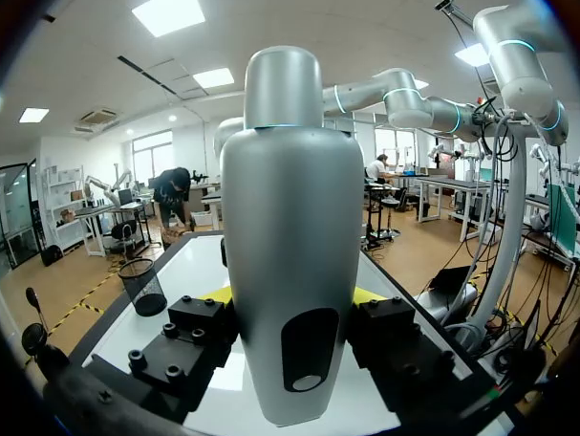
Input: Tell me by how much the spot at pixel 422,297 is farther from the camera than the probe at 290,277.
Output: Close to 0.78 metres.
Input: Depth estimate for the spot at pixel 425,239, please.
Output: 2.29 metres from the camera.
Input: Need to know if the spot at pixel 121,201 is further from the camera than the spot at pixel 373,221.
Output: no
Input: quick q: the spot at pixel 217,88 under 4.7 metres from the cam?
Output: yes
